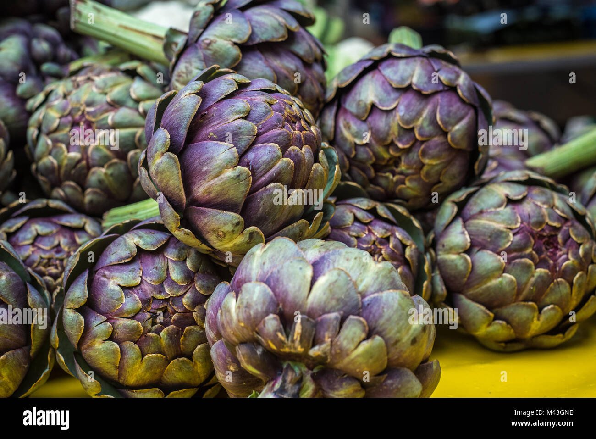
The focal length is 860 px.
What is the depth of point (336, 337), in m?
0.370
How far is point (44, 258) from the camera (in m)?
0.481
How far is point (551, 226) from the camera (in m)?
0.491
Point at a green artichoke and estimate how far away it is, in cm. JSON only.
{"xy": [319, 325], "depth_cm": 37.2}
